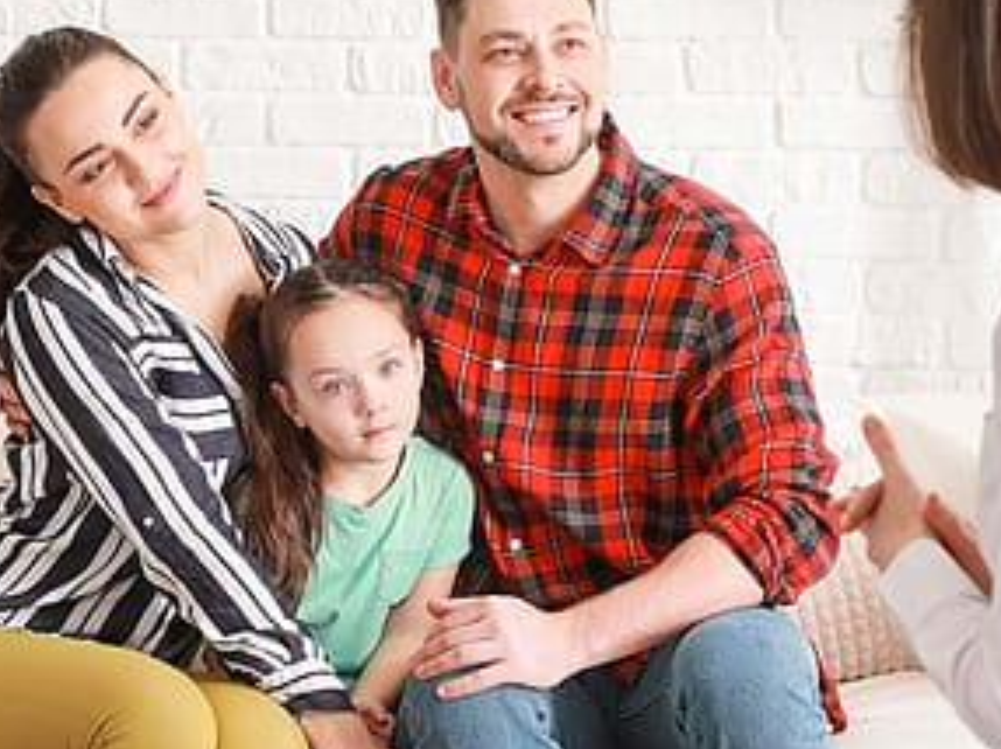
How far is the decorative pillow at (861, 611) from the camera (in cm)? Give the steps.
Endpoints: (848, 537), (908, 672)
Real size ≈ 19.0 cm
Size in the image = sqrt((908 - 848)^2 + (672 - 537)^2) = 148 px
Focal length ≈ 2580 px
Distance = focal length * real size / size in the image = 2580 * 19.0 / 148 = 331.2 cm
